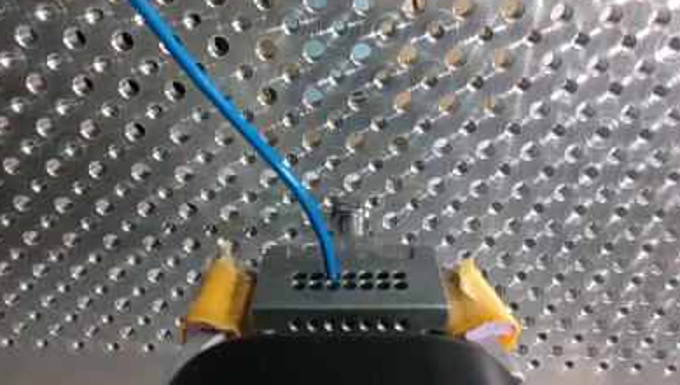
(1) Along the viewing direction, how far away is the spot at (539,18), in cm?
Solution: 21.9 cm, roughly.
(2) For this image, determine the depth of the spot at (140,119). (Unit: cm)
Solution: Estimated at 23.8 cm.
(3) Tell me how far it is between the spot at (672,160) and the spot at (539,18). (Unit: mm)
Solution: My estimate is 96 mm.
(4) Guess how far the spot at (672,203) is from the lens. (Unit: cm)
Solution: Depth: 25.7 cm.
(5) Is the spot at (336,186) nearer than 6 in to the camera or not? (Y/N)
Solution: N
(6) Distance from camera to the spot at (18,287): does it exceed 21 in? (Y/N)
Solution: N
